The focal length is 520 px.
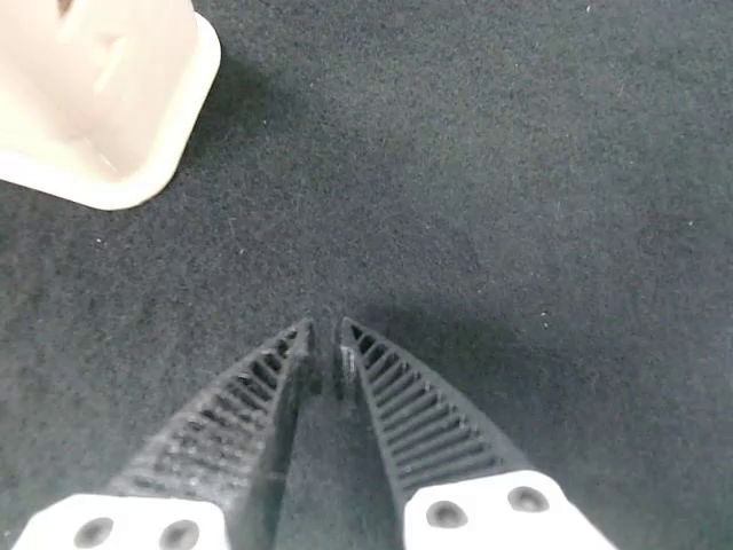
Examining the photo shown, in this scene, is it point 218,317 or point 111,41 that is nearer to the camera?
point 111,41

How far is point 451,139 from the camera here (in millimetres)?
160

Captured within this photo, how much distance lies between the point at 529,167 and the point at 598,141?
2.4 cm

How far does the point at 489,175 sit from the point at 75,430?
135 millimetres

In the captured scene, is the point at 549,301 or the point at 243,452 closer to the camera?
the point at 243,452

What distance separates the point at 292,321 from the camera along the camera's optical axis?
0.14 m

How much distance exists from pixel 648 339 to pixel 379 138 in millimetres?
96

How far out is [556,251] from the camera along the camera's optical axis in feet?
0.49

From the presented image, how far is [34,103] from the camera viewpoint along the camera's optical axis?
0.346 ft

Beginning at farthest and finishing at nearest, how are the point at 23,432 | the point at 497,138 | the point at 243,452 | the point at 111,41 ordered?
1. the point at 497,138
2. the point at 23,432
3. the point at 111,41
4. the point at 243,452

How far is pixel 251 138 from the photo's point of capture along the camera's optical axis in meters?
0.16

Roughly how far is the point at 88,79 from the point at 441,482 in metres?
0.11

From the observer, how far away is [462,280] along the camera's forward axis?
0.15 metres

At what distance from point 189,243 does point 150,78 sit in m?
0.04

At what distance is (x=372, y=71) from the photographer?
16.6cm

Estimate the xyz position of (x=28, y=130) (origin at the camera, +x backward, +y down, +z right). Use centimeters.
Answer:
(-11.5, -3.0, -7.3)

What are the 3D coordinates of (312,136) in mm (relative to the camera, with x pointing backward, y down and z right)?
(-160, -40, -15)

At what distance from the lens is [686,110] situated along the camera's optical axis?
0.535ft

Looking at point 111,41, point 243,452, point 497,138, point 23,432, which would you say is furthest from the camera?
point 497,138

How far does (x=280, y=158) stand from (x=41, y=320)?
0.264 ft

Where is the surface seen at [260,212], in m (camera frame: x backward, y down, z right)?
(-0.153, -0.016, -0.029)

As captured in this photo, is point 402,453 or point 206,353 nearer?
point 402,453

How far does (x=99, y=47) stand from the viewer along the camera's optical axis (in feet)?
0.36
